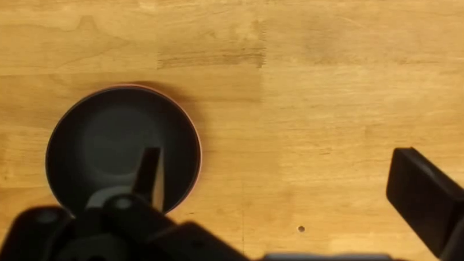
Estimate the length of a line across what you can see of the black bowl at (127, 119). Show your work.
Physical size ≈ 18.8 cm
Edges: (46, 152), (200, 146)
Size in pixels = sqrt((200 - 46)^2 + (152 - 146)^2) = 154 px
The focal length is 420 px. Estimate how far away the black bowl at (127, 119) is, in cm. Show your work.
Depth = focal length * physical size / size in pixels = 420 * 18.8 / 154 = 51.3 cm
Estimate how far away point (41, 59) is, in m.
0.537
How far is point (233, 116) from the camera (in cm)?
54.5
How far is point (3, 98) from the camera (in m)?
0.551
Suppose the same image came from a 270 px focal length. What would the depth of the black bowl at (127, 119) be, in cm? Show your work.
Depth = focal length * physical size / size in pixels = 270 * 18.8 / 154 = 33.0 cm
